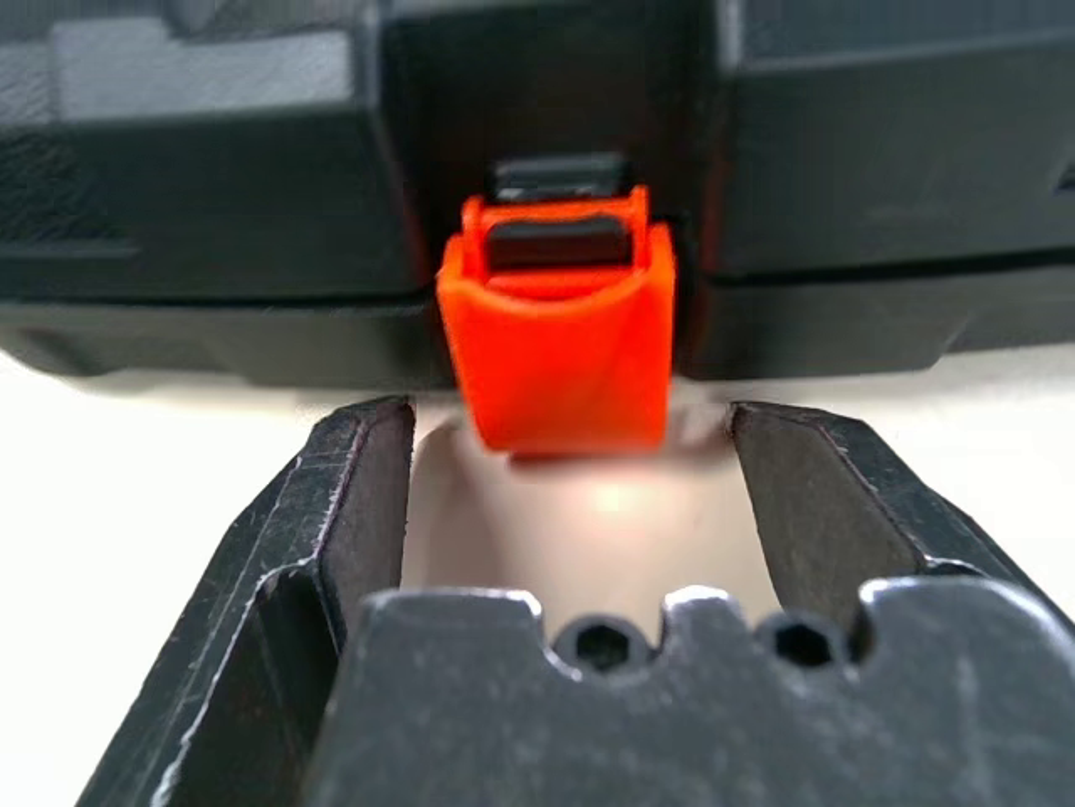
What's the actual width across the orange latch?
A. 0.027m B. 0.070m C. 0.044m D. 0.017m
A. 0.027m

